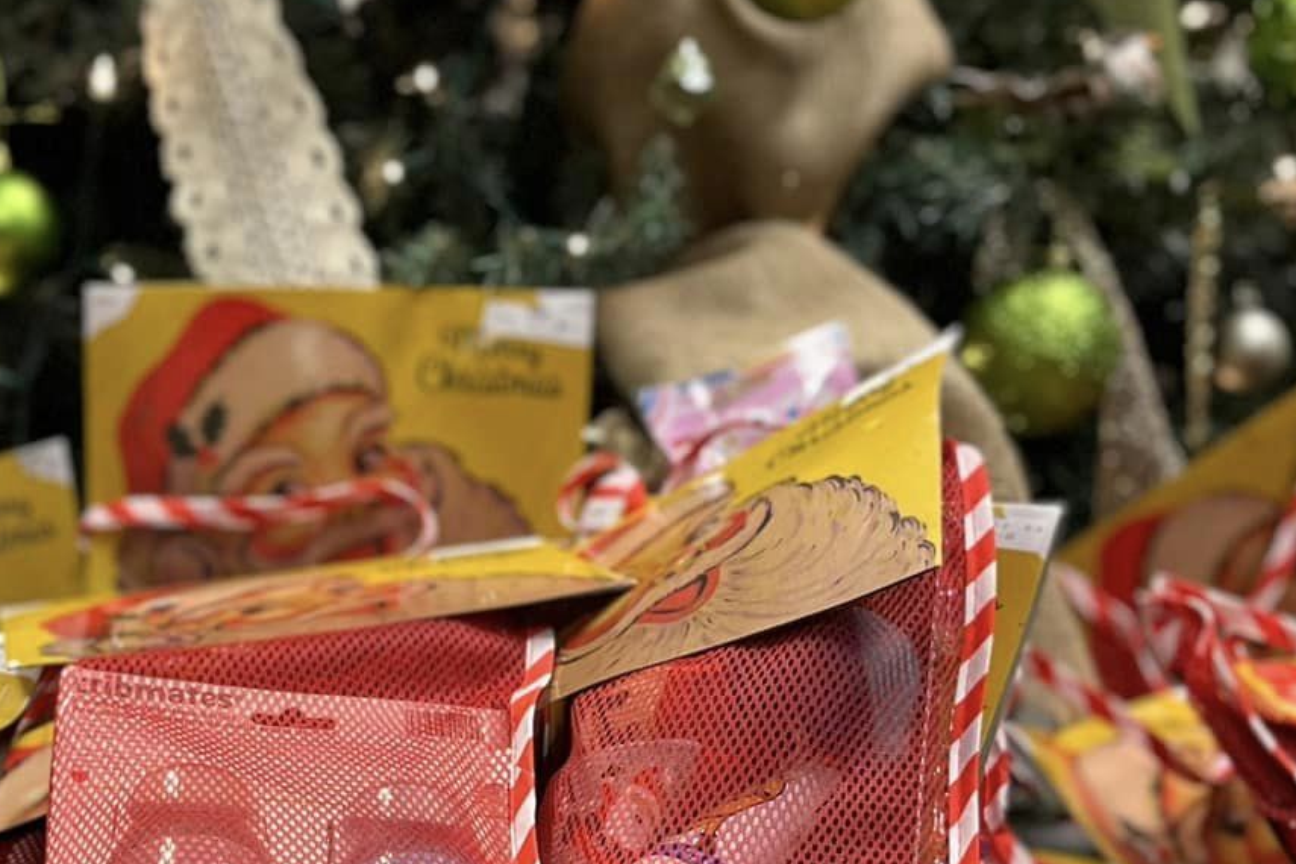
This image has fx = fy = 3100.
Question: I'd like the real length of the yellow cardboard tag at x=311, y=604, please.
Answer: roughly 0.19 m

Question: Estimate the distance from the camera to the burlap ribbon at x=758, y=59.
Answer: roughly 1.36 m

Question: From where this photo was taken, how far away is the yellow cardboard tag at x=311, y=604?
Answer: roughly 0.98 m

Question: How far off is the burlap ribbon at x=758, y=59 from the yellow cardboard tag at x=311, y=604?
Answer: roughly 0.50 m

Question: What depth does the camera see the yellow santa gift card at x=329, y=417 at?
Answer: roughly 1.24 m

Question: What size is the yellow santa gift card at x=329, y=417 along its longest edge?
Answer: roughly 0.20 m

